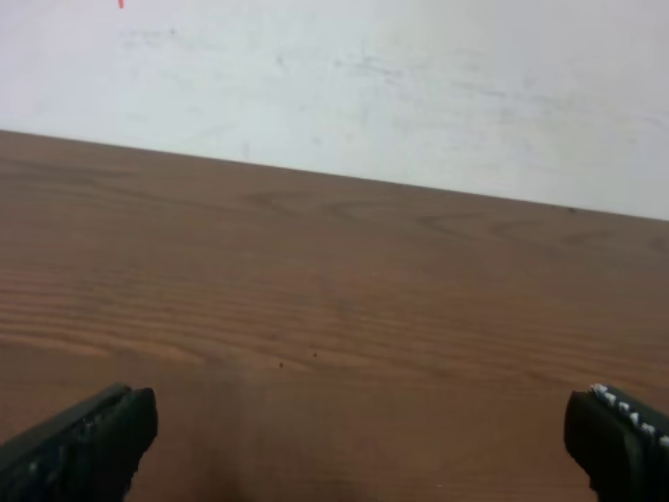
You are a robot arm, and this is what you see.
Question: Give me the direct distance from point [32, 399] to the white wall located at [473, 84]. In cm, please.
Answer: Around 53.7 centimeters.

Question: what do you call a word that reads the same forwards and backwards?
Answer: it's called a palindrome.

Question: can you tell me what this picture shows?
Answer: it shows a brown wood-grain surface with a scuffed white surface beyond it, and two dark gripper fingers at the bottom corners.

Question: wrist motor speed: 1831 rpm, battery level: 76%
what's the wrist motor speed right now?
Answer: the wrist motor speed is 1831 rpm.

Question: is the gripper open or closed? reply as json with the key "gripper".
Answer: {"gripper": "open"}

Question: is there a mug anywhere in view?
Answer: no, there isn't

